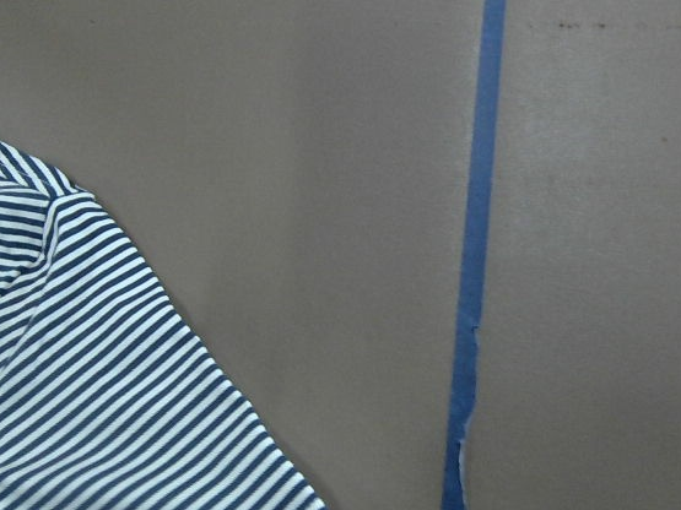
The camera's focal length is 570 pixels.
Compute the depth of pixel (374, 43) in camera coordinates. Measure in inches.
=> about 11.1 in
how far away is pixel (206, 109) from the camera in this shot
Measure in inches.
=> about 11.3 in
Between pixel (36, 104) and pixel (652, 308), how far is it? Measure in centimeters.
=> about 31.5 cm
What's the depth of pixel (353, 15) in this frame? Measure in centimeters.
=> about 28.9 cm
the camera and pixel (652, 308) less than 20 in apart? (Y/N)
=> Y
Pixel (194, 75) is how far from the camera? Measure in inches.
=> about 11.6 in
